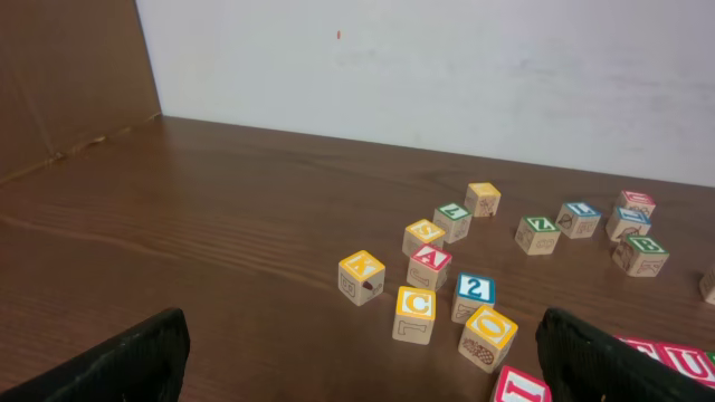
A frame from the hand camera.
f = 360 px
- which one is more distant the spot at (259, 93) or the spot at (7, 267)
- the spot at (259, 93)
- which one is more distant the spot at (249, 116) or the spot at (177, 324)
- the spot at (249, 116)
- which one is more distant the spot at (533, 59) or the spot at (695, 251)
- the spot at (533, 59)
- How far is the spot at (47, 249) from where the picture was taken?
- 35.5cm
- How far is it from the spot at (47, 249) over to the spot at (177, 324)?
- 37.3cm
